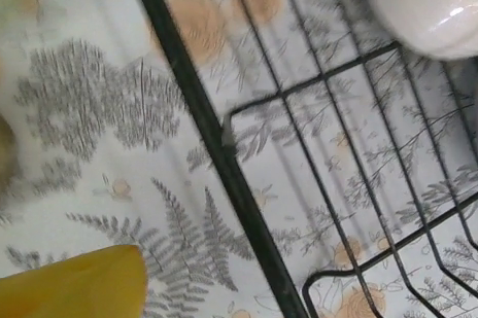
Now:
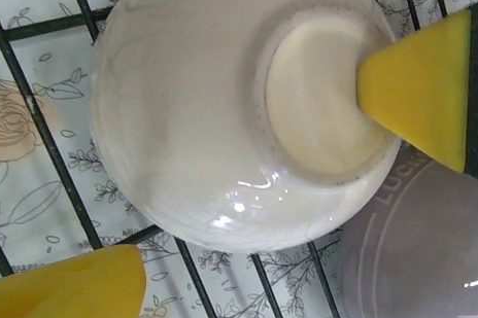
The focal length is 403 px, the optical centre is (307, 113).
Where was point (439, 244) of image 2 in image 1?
out of view
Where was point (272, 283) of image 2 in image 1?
[421, 130]
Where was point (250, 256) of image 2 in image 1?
[405, 107]
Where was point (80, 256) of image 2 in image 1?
on the gripper
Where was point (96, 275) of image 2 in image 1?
on the gripper
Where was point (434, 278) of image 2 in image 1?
out of view
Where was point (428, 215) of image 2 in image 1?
out of view
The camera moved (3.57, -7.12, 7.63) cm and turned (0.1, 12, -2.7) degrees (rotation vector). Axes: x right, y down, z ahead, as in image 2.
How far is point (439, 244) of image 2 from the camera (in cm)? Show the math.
Match in image 1: out of view, so can't triangulate
Depth by eye ≈ 16.0 cm
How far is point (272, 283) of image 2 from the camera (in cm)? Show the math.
Match in image 1: (421, 130)
Lens distortion: small
With the camera's turn undone = (421, 130) rotated by (-0.1, -12, 2.7) degrees = (333, 133)
Disparity in y = 133 - 283 = -150 px
Pixels from centre = 133 - 113 = 20 px
Depth = (focal length · move down - pixels from centre · move ahead) / disparity = (403 · (-7.12) - 20 · 7.63) / (-150) = (-2869.36 - 152.6) / (-150) = -3021.96 / (-150) = 20.1 cm
